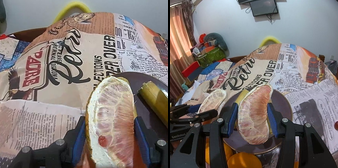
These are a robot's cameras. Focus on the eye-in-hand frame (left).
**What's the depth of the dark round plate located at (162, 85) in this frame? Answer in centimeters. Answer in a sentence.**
The dark round plate located at (162, 85) lies at roughly 21.9 cm from the camera.

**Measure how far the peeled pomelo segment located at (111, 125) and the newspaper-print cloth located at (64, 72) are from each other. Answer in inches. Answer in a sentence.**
Taking depth into account, the peeled pomelo segment located at (111, 125) and the newspaper-print cloth located at (64, 72) are 7.7 in apart.

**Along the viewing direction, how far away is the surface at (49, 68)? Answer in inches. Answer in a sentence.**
The surface at (49, 68) has a depth from the camera of 10.6 in.

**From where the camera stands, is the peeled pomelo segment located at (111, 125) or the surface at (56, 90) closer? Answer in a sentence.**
For the peeled pomelo segment located at (111, 125) versus the surface at (56, 90), closer to the camera is the peeled pomelo segment located at (111, 125).

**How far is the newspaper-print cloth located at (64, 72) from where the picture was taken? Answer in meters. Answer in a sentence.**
Seen from the camera, the newspaper-print cloth located at (64, 72) lies at a depth of 0.273 m.

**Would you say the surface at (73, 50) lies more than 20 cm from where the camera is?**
Yep.

